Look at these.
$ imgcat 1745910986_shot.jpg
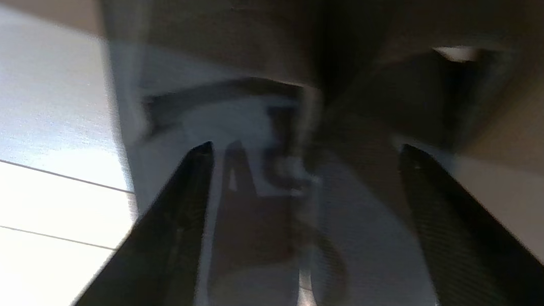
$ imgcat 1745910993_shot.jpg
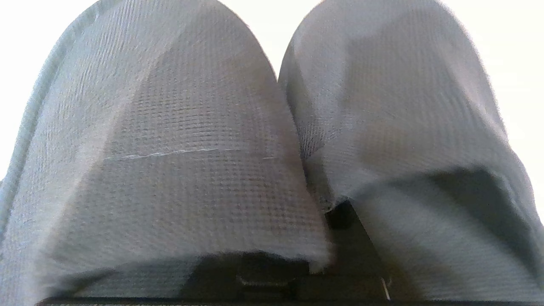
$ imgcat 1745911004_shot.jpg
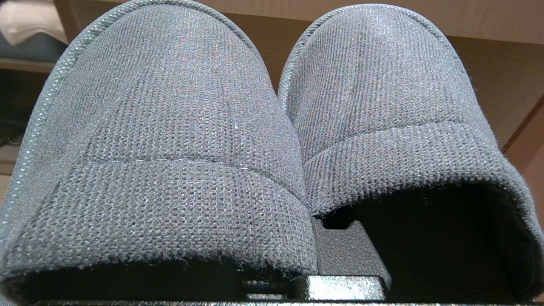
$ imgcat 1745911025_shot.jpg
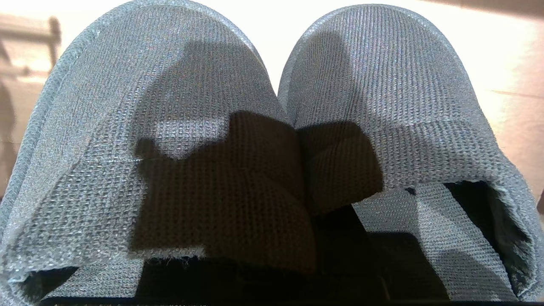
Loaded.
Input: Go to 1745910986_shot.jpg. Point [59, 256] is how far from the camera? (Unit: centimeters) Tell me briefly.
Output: It's roughly 22.1 cm from the lens.
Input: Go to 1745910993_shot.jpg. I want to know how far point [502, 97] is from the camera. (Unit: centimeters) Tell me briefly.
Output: That's 39.0 cm.
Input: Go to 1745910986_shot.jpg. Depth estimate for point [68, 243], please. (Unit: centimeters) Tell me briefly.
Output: It's roughly 22.2 cm from the lens.
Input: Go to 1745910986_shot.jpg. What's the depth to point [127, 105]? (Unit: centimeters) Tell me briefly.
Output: The camera is 15.8 cm from point [127, 105].
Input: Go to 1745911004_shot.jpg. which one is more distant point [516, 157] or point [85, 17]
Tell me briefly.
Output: Point [516, 157] is deeper.
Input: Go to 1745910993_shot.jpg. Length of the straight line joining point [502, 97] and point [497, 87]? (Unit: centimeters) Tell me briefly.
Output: The distance is about 1.7 cm.
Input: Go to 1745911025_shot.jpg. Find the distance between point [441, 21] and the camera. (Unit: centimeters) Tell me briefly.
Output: Its depth is about 43.1 cm.
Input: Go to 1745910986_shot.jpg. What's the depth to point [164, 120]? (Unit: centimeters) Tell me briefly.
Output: Maybe 15.5 cm.
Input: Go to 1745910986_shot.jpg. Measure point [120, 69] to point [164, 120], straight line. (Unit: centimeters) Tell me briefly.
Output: Close to 3.2 cm.
